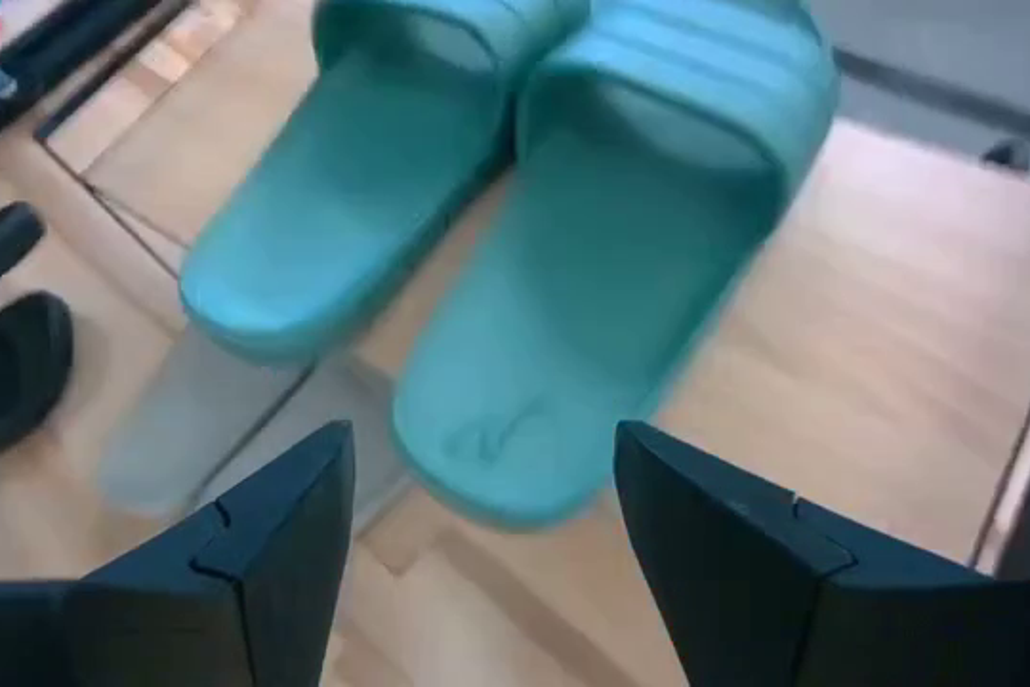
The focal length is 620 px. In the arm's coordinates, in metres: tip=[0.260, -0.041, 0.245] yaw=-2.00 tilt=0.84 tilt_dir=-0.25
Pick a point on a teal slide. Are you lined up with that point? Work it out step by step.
Teal slide: at (645, 136)
Where the gripper would land, going straight down: (537, 535)
Offset right in the image ≈ 0.049 m
Offset up in the image ≈ 0.137 m
Image right, in the arm's axes = (cos(yaw), sin(yaw)) = (cos(-2.00), sin(-2.00)) = (-0.416, -0.909)
Image up, in the arm's axes = (-sin(yaw), cos(yaw)) = (0.909, -0.416)
Move = offset right · image right + offset up · image up = 0.049 · (-0.416, -0.909) + 0.137 · (0.909, -0.416) = (0.104, -0.102) m
New position = tip + move = (0.260, -0.041) + (0.104, -0.102) = (0.364, -0.143) m
Length of the move = √(0.104² + (-0.102)²) = 0.146 m
Lined up (within 0.02 m)? 0.146 ≥ 0.02, so no
